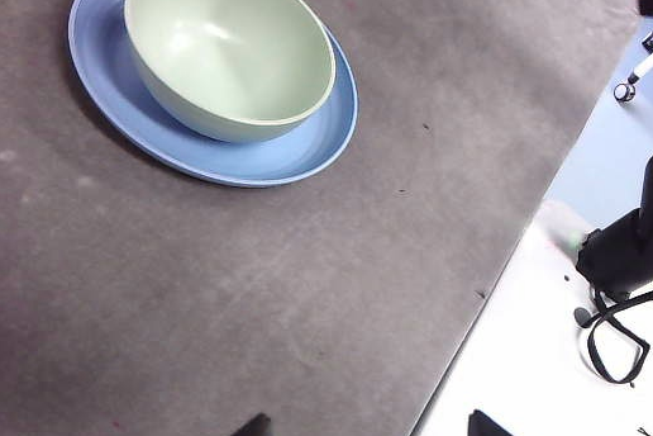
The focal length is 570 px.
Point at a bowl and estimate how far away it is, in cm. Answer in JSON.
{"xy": [233, 58], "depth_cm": 43.9}
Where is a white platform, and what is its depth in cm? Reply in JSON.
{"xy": [520, 371], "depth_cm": 44.8}
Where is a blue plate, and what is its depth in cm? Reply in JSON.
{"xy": [304, 151], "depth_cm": 43.0}
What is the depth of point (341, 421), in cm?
36.6
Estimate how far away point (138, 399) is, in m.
0.318
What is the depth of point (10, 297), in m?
0.308
